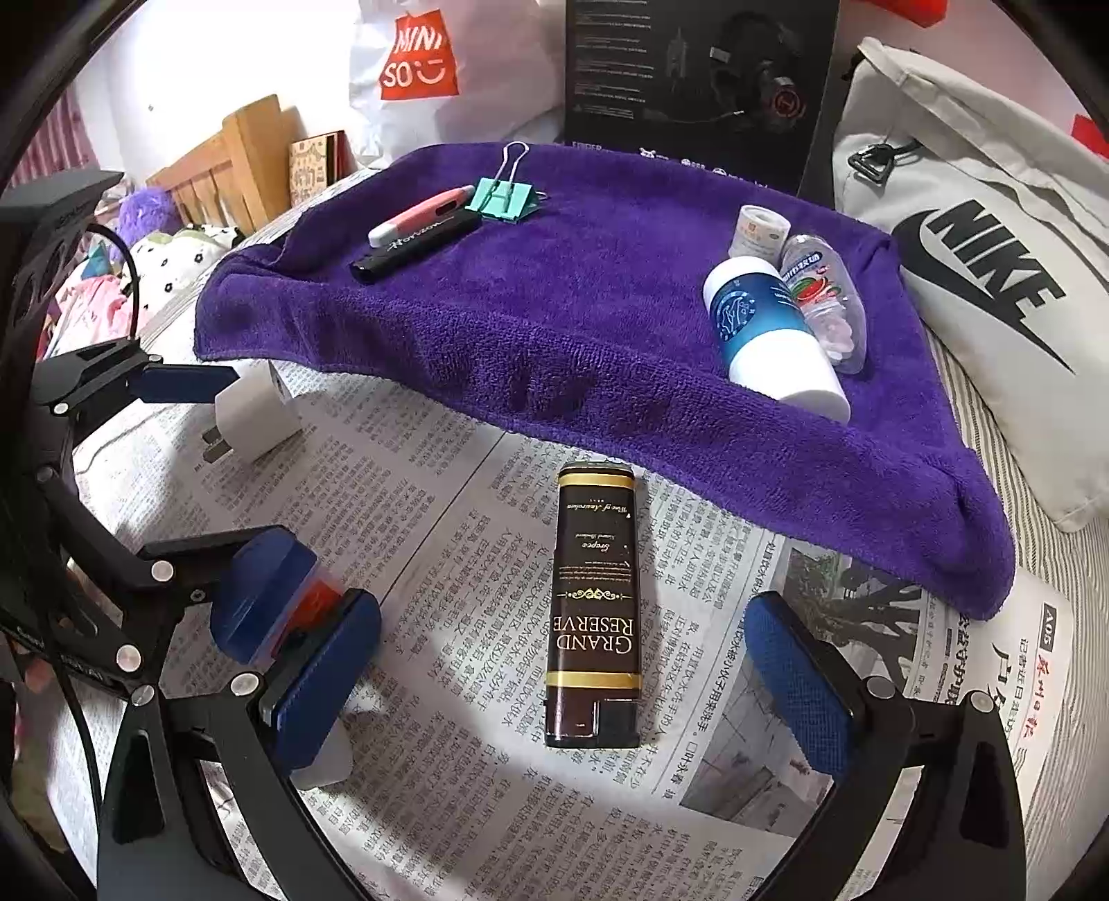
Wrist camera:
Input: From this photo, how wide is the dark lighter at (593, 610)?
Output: around 2.2cm
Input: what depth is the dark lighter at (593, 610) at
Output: around 10.1cm
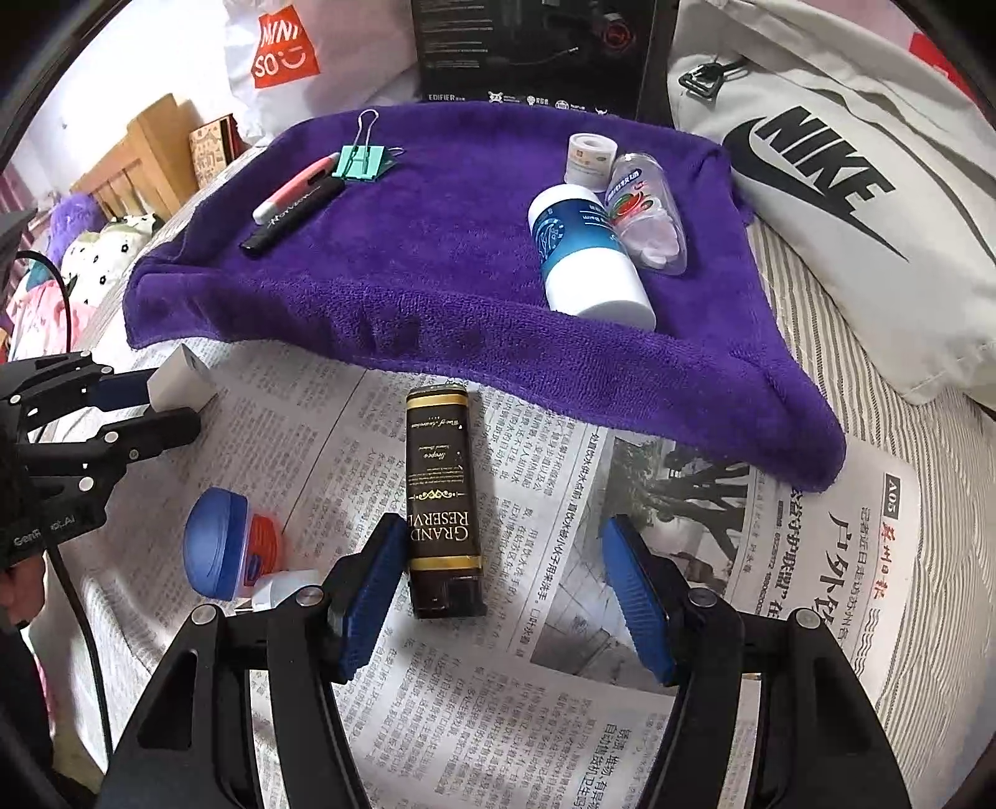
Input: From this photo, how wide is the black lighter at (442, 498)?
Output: around 2.2cm
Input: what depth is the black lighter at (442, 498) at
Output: around 11.7cm
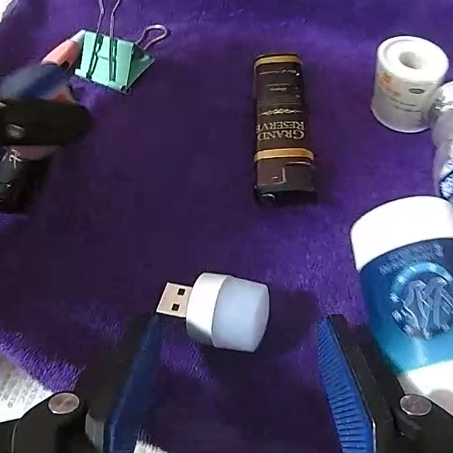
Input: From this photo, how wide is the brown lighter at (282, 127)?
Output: around 2.2cm
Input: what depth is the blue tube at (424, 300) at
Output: around 10.0cm
